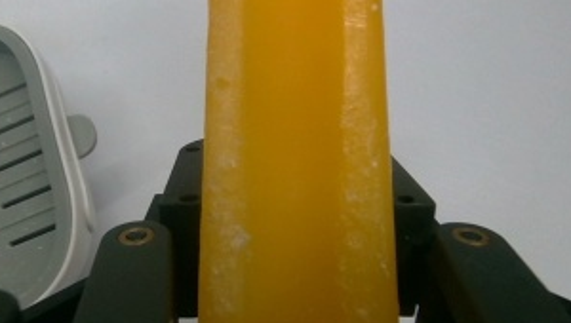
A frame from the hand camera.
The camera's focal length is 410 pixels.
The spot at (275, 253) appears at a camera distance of 0.062 metres.
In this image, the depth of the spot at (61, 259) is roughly 0.144 metres.
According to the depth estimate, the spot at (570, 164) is 0.258 metres from the camera.
